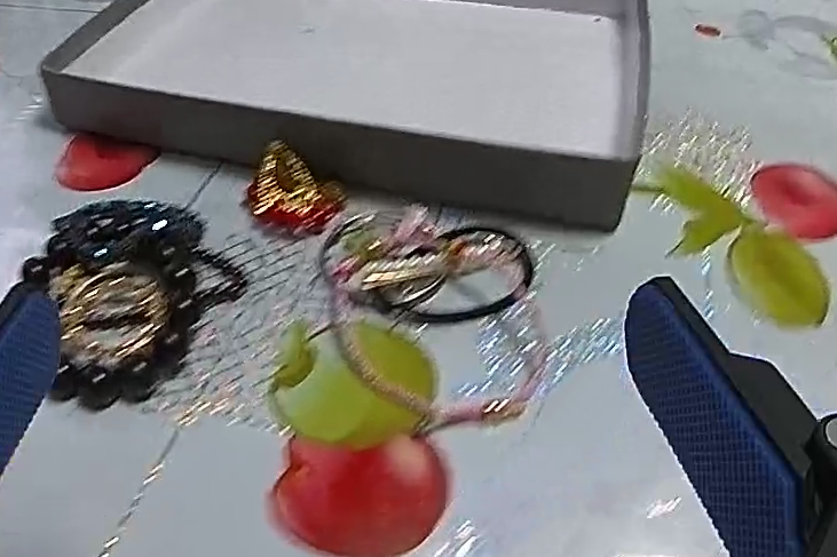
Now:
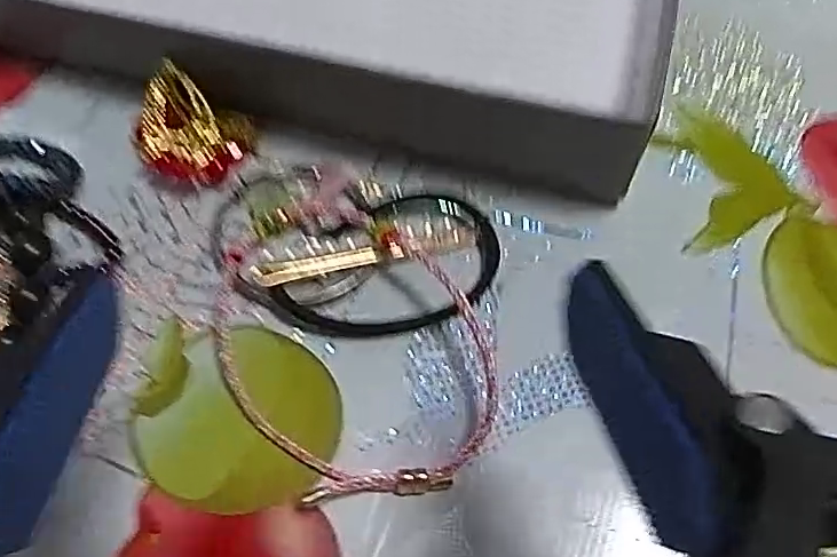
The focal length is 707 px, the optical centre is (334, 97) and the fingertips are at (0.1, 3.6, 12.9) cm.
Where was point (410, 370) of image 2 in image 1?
[479, 343]
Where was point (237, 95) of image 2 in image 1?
[324, 165]
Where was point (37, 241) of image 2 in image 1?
[186, 271]
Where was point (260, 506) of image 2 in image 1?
[383, 440]
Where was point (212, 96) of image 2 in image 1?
[310, 165]
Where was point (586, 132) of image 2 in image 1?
[589, 177]
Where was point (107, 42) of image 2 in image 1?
[208, 129]
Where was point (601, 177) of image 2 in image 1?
[601, 213]
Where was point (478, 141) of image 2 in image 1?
[507, 192]
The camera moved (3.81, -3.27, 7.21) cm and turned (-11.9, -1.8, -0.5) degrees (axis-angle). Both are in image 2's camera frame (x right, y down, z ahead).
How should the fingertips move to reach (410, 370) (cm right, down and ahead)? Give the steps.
In image 1: (479, 343)
Lens distortion: small
With the camera's turn undone = (479, 343) rotated by (11.9, 1.8, 0.5) degrees = (493, 190)
Shift in y = 190 - 370 = -180 px
Pixels from centre = 190 - 97 = 93 px
Depth = (focal length × move down - pixels from centre × move ahead) / shift = (707 × (-3.27) - 93 × 7.21) / (-180) = (-2311.89 - 670.53) / (-180) = -2982.42 / (-180) = 16.6 cm
Right of the camera ≈ 1.9 cm
Down from the camera ≈ 6.8 cm
From the fingertips = (right, down, depth) - fingertips = (1.9, 6.8, 16.6) - (0.1, 3.6, 12.9) = (1.8, 3.2, 3.7) cm
Between the fingers? no
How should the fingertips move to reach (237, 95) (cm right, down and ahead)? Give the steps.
In image 1: (324, 165)
Lens distortion: small
With the camera's turn undone = (324, 165) rotated by (11.9, 1.8, 0.5) degrees = (346, 18)
Shift in x = 346 - 237 = 109 px
Pixels from centre = 346 - 334 = 12 px
Depth = (focal length × move right - pixels from centre × move ahead) / shift = (707 × 3.81 - 12 × 7.21) / 109 = (2693.67 - 86.52) / 109 = 2607.15 / 109 = 23.9 cm
Right of the camera = (x - centre x) × depth / focal length = (237 - 334) × 23.9 / 707 = -3.3 cm
Down from the camera = (y - centre y) × depth / focal length = (95 - 97) × 23.9 / 707 = -0.1 cm
From the fingertips = (right, down, depth) - fingertips = (-3.3, -0.1, 23.9) - (0.1, 3.6, 12.9) = (-3.4, -3.7, 11.0) cm
Between the fingers? no
